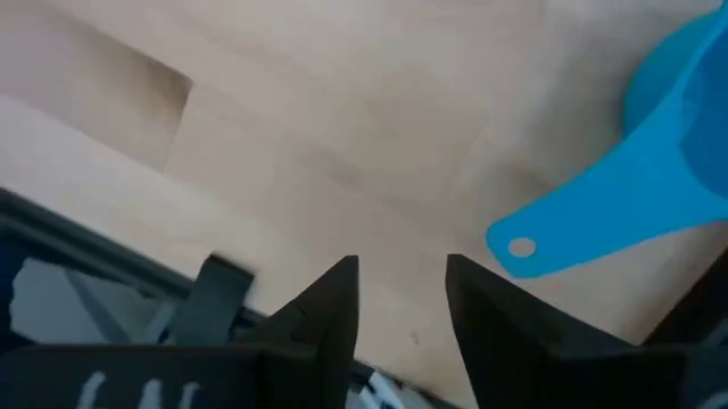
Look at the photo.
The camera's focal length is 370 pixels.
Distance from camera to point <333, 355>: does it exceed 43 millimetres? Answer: yes
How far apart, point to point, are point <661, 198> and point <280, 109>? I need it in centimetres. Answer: about 14.8 centimetres
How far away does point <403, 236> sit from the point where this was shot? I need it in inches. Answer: about 6.9 inches
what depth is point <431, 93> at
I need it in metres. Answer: about 0.157 metres
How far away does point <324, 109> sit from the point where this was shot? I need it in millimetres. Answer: about 161 millimetres
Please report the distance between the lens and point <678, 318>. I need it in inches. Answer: about 6.8 inches
